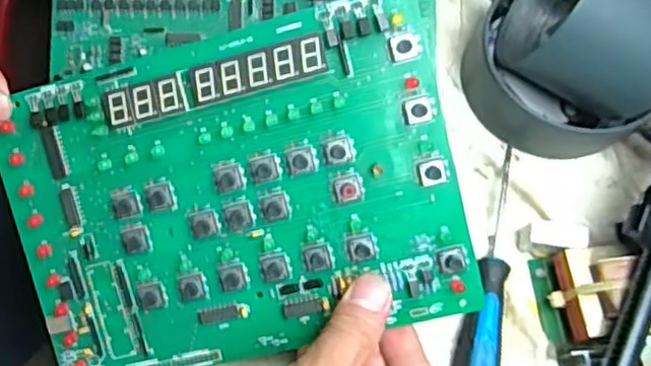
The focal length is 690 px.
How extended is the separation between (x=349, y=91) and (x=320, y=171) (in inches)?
1.59

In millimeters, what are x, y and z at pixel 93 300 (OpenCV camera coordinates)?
(-120, 61, 341)

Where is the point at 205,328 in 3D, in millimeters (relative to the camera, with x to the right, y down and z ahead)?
(-62, 75, 345)

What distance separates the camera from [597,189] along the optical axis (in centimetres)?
43.9

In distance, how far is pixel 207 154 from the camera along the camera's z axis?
33.4 centimetres

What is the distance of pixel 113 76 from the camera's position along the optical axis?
32.5 centimetres

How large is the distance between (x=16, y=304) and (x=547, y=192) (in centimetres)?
39.2

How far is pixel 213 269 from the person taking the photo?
34.1 cm

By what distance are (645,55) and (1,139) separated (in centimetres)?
32.6

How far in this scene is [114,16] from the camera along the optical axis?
0.40 metres

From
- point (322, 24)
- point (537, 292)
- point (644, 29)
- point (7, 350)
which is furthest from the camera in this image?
point (7, 350)

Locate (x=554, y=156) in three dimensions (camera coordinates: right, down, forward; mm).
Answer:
(133, -15, 444)

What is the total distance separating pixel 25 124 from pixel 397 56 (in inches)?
7.25

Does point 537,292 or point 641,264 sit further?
point 537,292

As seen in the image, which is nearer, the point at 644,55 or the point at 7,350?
the point at 644,55

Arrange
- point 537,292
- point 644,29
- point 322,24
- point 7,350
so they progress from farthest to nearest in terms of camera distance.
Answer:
1. point 7,350
2. point 537,292
3. point 644,29
4. point 322,24

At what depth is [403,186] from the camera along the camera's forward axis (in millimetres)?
340

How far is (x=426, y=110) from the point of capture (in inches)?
12.95

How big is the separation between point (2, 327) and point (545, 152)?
0.41 meters

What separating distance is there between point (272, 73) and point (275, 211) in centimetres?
6.6

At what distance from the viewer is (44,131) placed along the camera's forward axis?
12.80 inches

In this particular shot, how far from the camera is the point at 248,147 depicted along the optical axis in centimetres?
33.5

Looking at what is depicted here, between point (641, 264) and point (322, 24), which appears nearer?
point (322, 24)
